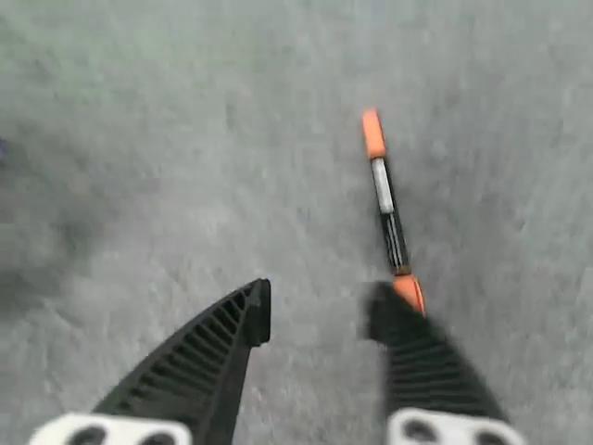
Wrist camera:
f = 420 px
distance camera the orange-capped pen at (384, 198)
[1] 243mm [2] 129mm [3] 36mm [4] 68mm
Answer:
[1] 243mm
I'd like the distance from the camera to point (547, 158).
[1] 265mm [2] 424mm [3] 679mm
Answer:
[1] 265mm
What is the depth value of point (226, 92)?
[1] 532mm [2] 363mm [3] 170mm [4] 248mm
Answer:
[4] 248mm
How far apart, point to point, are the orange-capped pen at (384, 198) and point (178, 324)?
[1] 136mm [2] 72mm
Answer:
[1] 136mm
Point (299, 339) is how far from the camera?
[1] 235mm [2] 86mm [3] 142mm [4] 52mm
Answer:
[1] 235mm
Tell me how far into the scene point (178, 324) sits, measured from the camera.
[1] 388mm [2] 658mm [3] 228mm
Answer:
[3] 228mm
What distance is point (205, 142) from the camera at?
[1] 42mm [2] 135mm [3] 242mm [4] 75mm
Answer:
[3] 242mm
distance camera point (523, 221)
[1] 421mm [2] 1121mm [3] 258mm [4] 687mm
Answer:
[3] 258mm
